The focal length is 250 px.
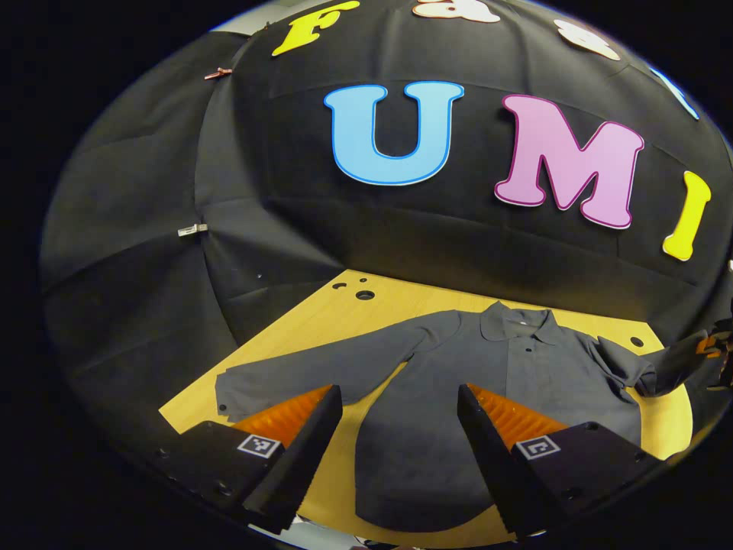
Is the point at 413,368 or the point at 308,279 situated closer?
the point at 413,368

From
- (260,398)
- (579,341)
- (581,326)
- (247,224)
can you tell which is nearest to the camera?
(260,398)

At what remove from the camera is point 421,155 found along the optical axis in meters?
0.484

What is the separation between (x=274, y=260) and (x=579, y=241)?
0.900m

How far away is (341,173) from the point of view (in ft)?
1.964

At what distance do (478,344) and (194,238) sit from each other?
886 millimetres

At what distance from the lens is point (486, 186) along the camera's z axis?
1.524 feet

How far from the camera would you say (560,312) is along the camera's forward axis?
53.4 centimetres

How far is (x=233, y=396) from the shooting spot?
32.6 cm

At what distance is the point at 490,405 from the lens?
11.4 cm

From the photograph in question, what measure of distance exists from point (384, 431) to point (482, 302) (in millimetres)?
482

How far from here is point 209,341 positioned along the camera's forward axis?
71.8 cm

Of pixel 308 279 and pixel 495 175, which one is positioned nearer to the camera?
pixel 495 175

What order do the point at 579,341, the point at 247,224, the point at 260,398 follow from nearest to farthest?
the point at 260,398 < the point at 579,341 < the point at 247,224

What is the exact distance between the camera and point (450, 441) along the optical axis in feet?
0.831

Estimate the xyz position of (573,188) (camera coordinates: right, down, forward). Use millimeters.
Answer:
(433, -222, 352)

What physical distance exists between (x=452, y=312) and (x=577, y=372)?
13.74 inches

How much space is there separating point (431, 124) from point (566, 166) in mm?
312

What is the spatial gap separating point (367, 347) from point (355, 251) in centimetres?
37.1

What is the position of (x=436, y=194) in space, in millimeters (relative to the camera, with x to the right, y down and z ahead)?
(159, -218, 531)

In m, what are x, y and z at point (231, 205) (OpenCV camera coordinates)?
(-0.462, -0.261, 0.706)

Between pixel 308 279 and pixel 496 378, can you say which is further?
pixel 308 279

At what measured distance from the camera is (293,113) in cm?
53.6
